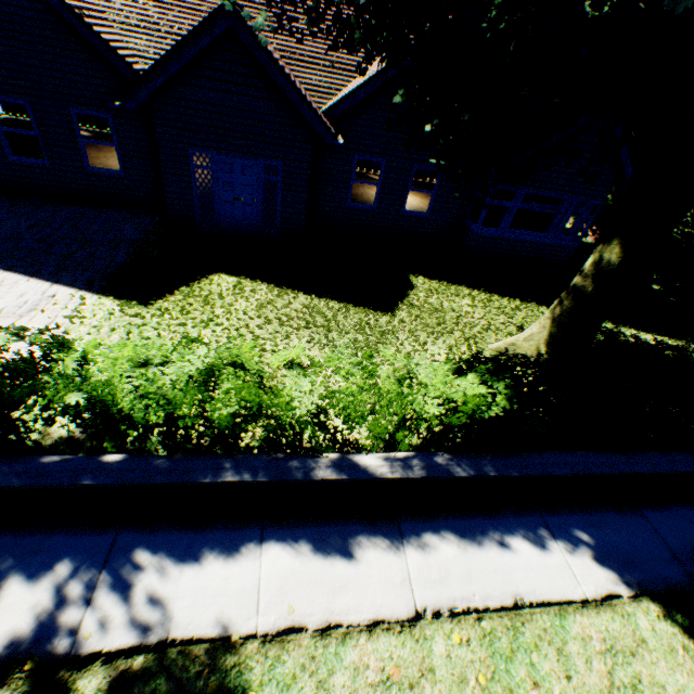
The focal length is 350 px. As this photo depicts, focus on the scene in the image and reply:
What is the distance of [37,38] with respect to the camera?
28.2 feet

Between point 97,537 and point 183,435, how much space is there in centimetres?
146

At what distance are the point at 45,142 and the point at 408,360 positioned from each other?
488 inches

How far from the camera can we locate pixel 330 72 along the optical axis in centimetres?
1044

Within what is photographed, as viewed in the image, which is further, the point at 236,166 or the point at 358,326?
the point at 236,166

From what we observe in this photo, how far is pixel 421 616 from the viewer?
3.90 meters

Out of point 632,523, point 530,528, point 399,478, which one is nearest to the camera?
point 399,478

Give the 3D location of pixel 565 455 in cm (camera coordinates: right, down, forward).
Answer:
(321, 160, 510)

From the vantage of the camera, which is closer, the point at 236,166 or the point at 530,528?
the point at 530,528

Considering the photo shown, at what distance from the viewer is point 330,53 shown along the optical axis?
10.6 meters

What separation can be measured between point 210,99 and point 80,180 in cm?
519

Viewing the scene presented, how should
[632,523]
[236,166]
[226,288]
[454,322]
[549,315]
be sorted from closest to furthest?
[632,523]
[549,315]
[226,288]
[454,322]
[236,166]

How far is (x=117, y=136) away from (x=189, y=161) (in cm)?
247

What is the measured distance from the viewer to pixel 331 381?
21.9 feet

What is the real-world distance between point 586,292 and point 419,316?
3621 millimetres

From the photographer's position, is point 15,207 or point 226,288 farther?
point 15,207

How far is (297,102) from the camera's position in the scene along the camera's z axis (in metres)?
8.68

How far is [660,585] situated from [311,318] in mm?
7186

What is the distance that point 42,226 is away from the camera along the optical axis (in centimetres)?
942

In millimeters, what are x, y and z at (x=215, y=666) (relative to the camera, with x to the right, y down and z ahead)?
(-1258, 3049, 3312)

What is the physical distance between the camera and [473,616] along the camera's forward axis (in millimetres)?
3979

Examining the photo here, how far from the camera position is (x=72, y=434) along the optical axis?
16.3ft

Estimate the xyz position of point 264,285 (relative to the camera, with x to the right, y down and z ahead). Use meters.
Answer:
(-2.14, -1.58, 8.95)
